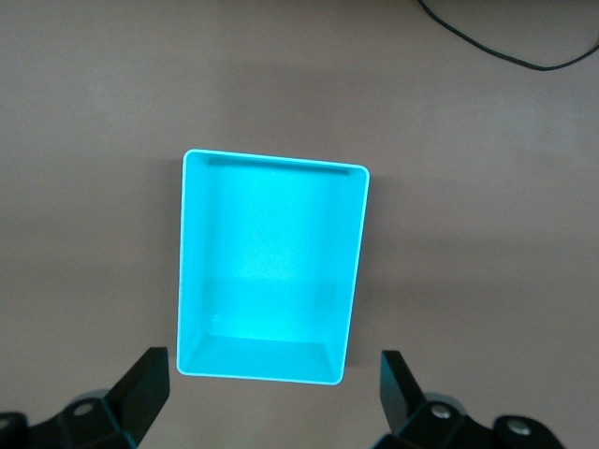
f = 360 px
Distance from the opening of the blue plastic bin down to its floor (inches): 4.1 inches
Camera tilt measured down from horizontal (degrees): 79 degrees
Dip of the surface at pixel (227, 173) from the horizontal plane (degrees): 1 degree
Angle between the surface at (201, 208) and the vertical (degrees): 4 degrees
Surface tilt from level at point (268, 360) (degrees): 87 degrees
